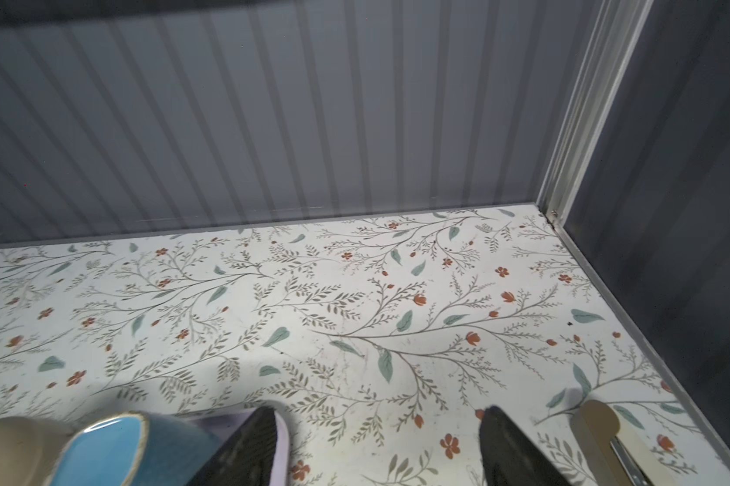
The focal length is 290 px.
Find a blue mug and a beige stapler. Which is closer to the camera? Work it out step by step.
Blue mug: at (107, 456), depth: about 16.6 cm
Beige stapler: at (610, 456), depth: about 21.6 cm
Comparison: 16.6 < 21.6
Closer: blue mug
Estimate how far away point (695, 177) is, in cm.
28.1
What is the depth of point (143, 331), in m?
0.358
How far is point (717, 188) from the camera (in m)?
0.263
